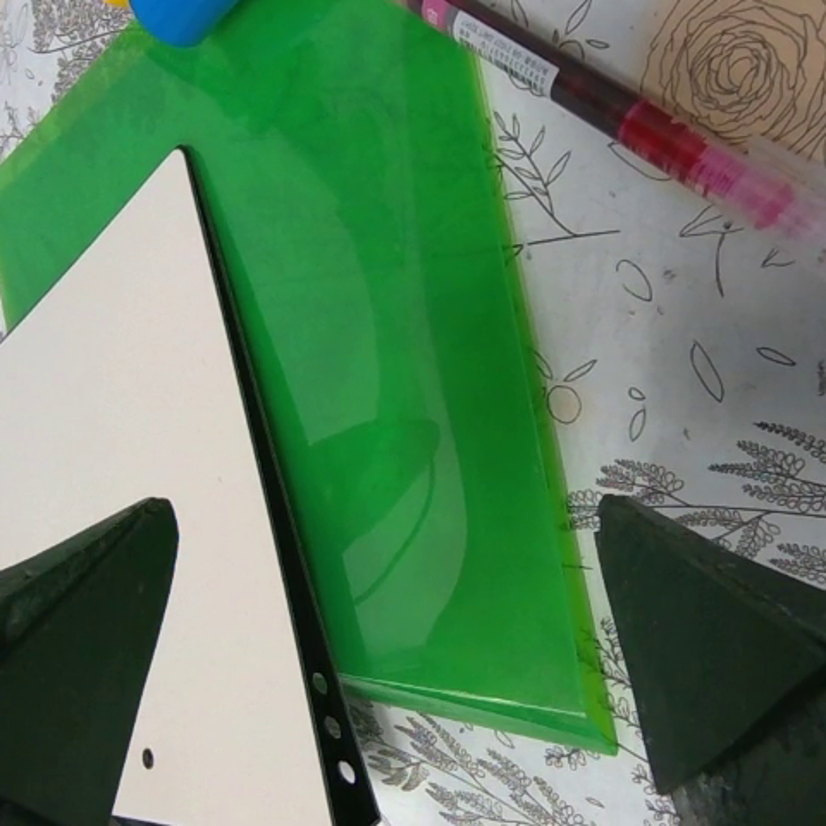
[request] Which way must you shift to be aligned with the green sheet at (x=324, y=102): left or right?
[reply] left
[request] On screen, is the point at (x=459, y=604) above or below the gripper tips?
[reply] below
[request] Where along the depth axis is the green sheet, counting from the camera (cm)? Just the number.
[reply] 21.1
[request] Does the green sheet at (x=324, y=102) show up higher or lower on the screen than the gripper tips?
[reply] higher
